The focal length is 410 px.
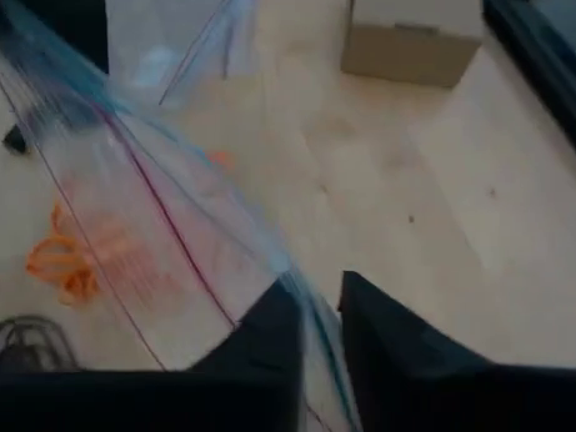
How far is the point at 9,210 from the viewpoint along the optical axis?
0.29 m

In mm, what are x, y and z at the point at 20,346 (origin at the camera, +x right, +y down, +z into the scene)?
(-172, 84, 253)

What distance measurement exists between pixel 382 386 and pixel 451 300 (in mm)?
237

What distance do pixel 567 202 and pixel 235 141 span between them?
10.50 inches

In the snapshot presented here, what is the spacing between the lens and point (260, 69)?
0.36 meters

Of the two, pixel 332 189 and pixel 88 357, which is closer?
pixel 88 357

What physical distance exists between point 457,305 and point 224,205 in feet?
0.59

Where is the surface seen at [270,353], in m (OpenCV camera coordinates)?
(-0.003, 0.021, 0.063)

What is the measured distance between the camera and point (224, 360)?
0.201ft

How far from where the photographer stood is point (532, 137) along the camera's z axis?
34.6 cm

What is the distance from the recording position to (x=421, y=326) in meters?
0.07

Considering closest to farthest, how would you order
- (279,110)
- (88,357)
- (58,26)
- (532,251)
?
(58,26), (88,357), (532,251), (279,110)

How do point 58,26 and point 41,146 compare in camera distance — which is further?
point 41,146

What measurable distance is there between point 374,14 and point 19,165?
0.30 meters

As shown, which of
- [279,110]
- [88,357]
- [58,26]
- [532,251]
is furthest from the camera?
[279,110]

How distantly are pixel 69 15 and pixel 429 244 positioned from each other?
0.849 ft

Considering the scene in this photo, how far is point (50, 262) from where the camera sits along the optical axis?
0.883ft

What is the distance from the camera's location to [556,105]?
1.161 ft

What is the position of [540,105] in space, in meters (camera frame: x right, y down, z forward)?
(0.222, -0.097, 0.361)

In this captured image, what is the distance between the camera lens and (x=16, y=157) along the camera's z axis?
30.9cm

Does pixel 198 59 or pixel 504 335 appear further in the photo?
pixel 198 59

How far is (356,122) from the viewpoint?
34.1 cm

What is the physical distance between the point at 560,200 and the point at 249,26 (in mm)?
305
